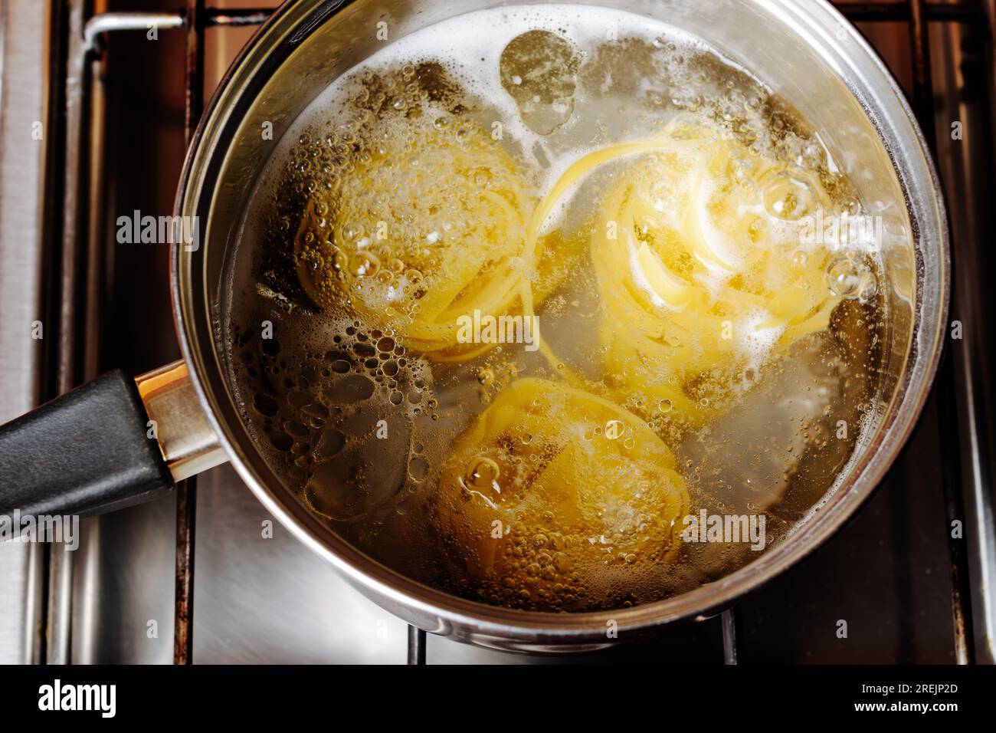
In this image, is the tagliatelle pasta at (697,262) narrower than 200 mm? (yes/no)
yes
